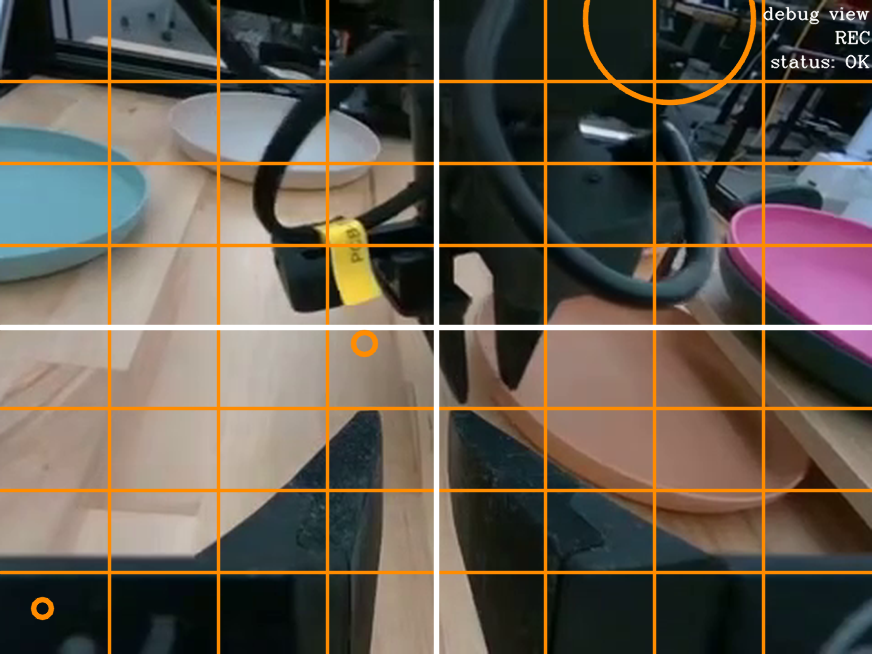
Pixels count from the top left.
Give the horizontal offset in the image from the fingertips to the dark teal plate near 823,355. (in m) 0.21 metres right
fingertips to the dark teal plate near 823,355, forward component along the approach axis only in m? 0.16 metres
